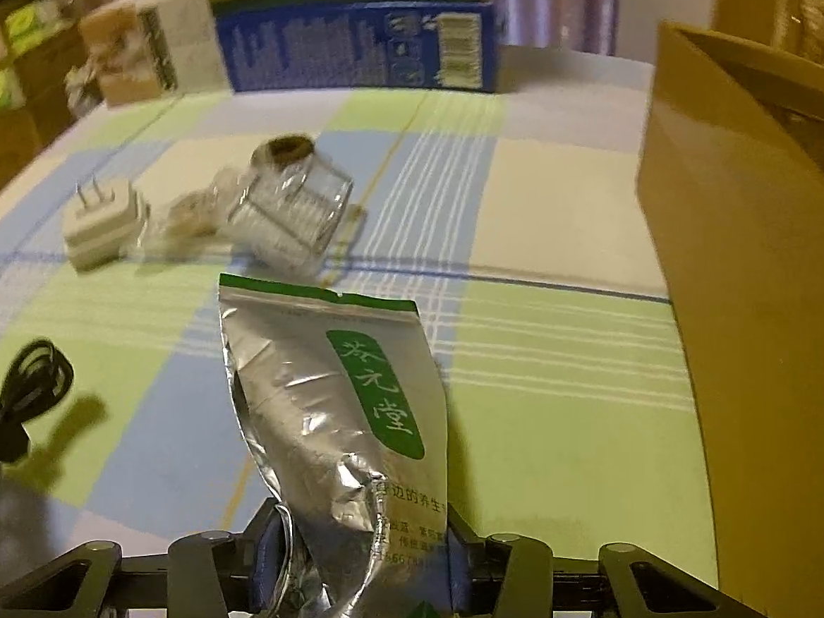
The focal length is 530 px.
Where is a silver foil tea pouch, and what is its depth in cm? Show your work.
Position in the image: (338, 394)
Endpoints: (261, 472), (446, 461)
Size in the image = √((446 - 261)² + (472 - 461)²) = 185 px
Physical size ≈ 4.6 cm
Depth = focal length × physical size / size in the image = 530 × 4.6 / 185 = 13.2 cm
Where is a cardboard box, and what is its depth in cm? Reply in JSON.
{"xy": [781, 177], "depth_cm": 11.8}
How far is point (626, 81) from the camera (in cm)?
44.8
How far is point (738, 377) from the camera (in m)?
0.161
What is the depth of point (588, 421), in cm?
21.1
